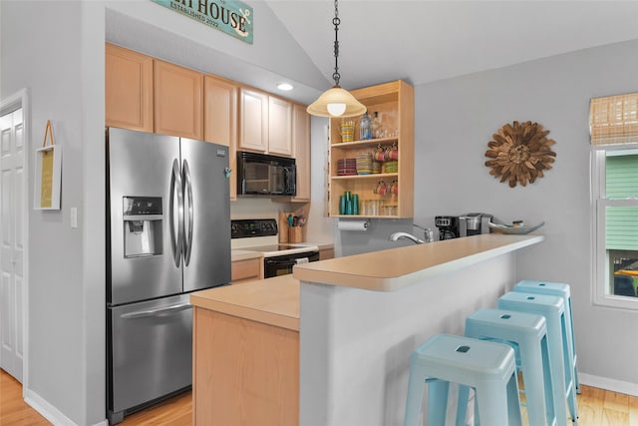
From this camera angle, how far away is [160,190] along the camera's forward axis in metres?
2.61

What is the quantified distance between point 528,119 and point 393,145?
1.08 metres

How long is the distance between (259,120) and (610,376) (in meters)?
3.29

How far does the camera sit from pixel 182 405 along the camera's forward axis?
2652mm

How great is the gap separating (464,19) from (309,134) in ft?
6.10

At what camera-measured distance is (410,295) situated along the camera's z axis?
171 centimetres

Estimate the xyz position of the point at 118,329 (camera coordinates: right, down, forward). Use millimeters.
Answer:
(-1157, 672, 2396)

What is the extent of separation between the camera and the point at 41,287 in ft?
8.64

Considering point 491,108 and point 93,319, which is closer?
point 93,319

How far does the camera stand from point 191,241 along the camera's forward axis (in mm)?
2783

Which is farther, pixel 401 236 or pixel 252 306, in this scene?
pixel 401 236

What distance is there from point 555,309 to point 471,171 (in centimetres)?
155

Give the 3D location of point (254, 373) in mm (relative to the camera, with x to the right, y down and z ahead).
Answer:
(-224, 559, 1449)

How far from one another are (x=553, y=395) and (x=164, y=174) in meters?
2.45

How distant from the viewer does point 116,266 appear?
2383 mm

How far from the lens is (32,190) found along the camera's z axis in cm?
272

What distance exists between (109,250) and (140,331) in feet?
1.74

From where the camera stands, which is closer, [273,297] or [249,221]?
[273,297]

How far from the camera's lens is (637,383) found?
107 inches

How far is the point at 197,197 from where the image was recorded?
2.84 m

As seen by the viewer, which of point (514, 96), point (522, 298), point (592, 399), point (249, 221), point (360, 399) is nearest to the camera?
point (360, 399)

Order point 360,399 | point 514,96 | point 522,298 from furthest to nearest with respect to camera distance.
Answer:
point 514,96
point 522,298
point 360,399

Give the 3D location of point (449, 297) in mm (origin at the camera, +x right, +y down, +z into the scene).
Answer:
(653, 426, 2090)
